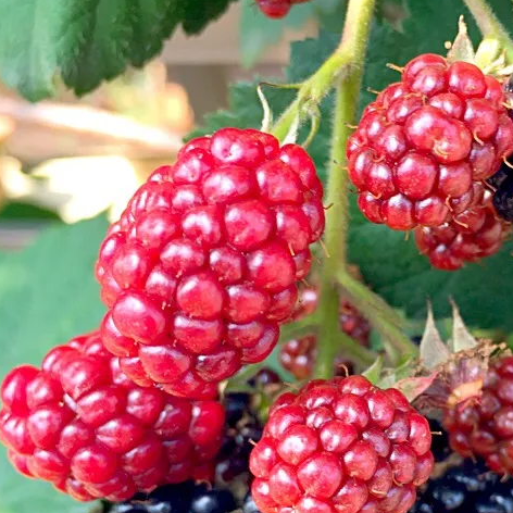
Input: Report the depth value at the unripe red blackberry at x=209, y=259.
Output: Close to 12.4 cm.
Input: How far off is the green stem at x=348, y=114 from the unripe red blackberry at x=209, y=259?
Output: It's about 2.9 cm.
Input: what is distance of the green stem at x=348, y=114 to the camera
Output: The depth is 14.5 cm.
